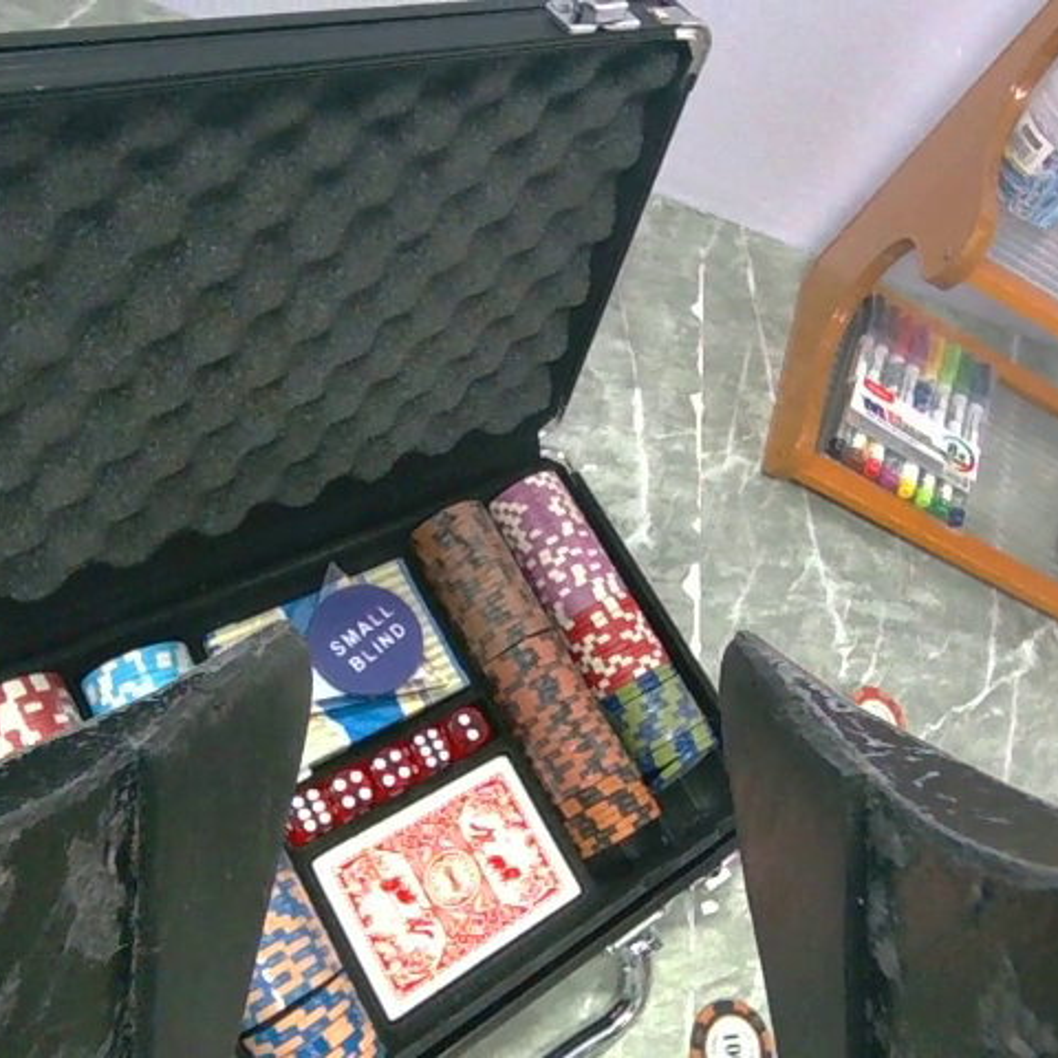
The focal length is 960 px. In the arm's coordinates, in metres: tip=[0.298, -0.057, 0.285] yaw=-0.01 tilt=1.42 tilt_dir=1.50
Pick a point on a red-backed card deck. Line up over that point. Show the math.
Red-backed card deck: at (441, 882)
Spot straight below the gripper: (274, 901)
Offset right in the image ≈ 0.060 m
Offset up in the image ≈ 0.008 m
Image right, in the arm's axes = (cos(yaw), sin(yaw)) = (cos(-0.01), sin(-0.01)) = (1.000, -0.010)
Image up, in the arm's axes = (-sin(yaw), cos(yaw)) = (0.010, 1.000)
Move = offset right × image right + offset up × image up = 0.060 × (1.000, -0.010) + 0.008 × (0.010, 1.000) = (0.060, 0.007) m
Target = tip + move = (0.298, -0.057) + (0.060, 0.007) = (0.358, -0.050) m
Distance to move = √(0.060² + 0.007²) = 0.060 m
Lined up already (within 0.02 m)? 0.060 ≥ 0.02, so no
